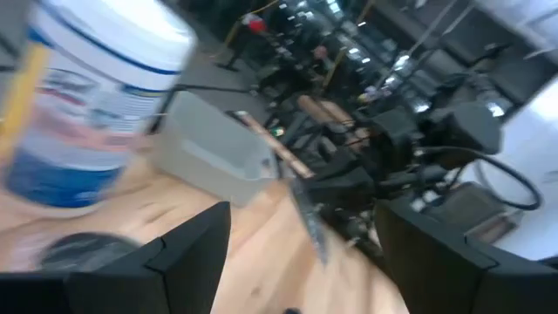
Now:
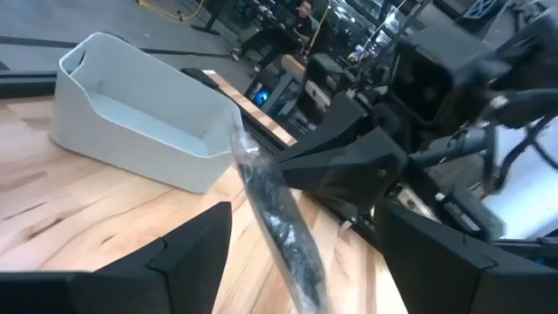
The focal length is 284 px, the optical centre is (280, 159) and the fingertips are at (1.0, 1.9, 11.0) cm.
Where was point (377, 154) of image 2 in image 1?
[357, 181]
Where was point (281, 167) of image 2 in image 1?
[308, 187]
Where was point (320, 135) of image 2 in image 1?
[330, 169]
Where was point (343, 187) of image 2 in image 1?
[343, 199]
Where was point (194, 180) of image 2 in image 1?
[239, 197]
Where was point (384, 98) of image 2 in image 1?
[365, 150]
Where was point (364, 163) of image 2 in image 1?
[350, 186]
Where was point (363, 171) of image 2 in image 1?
[351, 191]
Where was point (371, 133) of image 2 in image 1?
[356, 169]
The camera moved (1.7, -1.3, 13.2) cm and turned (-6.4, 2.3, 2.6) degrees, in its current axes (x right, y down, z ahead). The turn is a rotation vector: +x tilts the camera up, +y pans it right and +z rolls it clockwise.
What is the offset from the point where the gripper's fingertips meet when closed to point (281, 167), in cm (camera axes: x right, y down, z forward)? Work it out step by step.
Match in image 1: (308, 187)
Lens distortion: small
Corrected for the turn = (308, 187) rotated by (6.4, -2.3, -2.6) degrees = (297, 154)
Parallax in x = 297 - 281 = 16 px
Pixels from centre = 297 - 280 = 17 px
Depth = (focal length · move right - pixels from centre · move ahead) / parallax = (284 · 1.7 - 17 · 13.2) / 16 = (482.8 - 224.4) / 16 = 258.4 / 16 = 16.1 cm
Right of the camera = (x - centre x) · depth / focal length = (281 - 280) · 16.1 / 284 = 0.1 cm
Down from the camera = (y - centre y) · depth / focal length = (167 - 159) · 16.1 / 284 = 0.5 cm
From the fingertips = (right, down, depth) - fingertips = (0.1, 0.5, 16.1) - (1.0, 1.9, 11.0) = (-0.9, -1.4, 5.1) cm
Between the fingers? no
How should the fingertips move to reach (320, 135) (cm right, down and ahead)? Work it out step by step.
Match in image 1: (330, 169)
Lens distortion: small
Corrected for the turn = (330, 169) rotated by (6.4, -2.3, -2.6) degrees = (318, 135)
Parallax in x = 318 - 320 = -2 px, too small to triangulate
Depth by eye ≈ 19.0 cm
Right of the camera = (x - centre x) · depth / focal length = (320 - 280) · 19.0 / 284 = 2.7 cm
Down from the camera = (y - centre y) · depth / focal length = (135 - 159) · 19.0 / 284 = -1.6 cm
From the fingertips = (right, down, depth) - fingertips = (2.7, -1.6, 19.0) - (1.0, 1.9, 11.0) = (1.7, -3.5, 8.0) cm
Between the fingers? no
